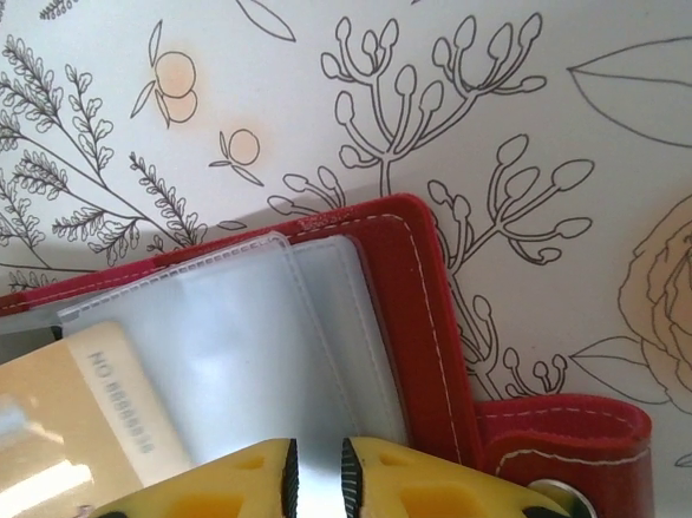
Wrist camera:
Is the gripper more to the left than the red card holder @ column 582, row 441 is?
Yes
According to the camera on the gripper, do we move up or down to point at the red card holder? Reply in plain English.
For pointing at the red card holder, the required shift in the wrist image is up.
